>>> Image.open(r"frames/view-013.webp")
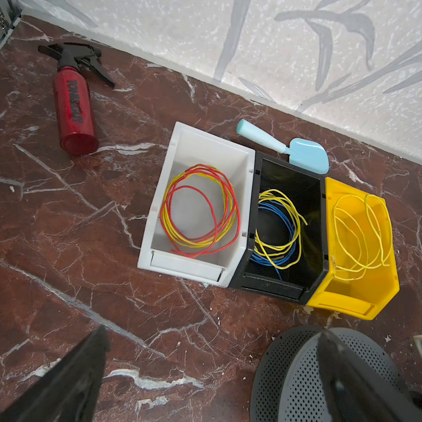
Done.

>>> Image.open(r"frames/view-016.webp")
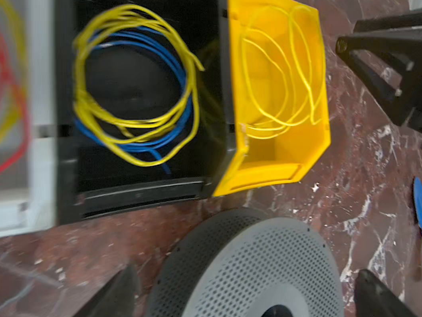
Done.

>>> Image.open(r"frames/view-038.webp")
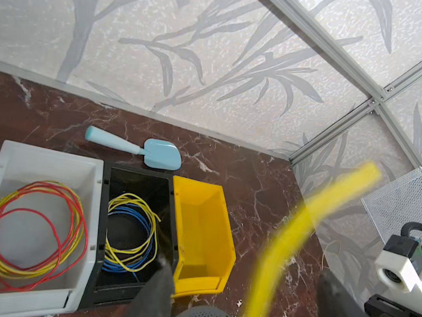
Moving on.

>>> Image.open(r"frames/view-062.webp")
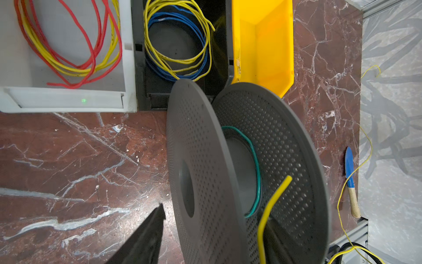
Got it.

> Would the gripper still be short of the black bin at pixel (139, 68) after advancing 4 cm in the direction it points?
yes
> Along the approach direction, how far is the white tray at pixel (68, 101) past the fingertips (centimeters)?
9.9 cm
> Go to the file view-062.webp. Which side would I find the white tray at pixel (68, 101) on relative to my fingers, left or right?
left
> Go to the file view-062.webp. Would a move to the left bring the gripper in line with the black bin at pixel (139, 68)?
yes
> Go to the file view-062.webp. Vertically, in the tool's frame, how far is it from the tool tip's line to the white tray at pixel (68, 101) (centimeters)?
up by 4.3 cm
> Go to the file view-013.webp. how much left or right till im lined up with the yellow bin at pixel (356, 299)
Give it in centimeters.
right by 22.4 cm
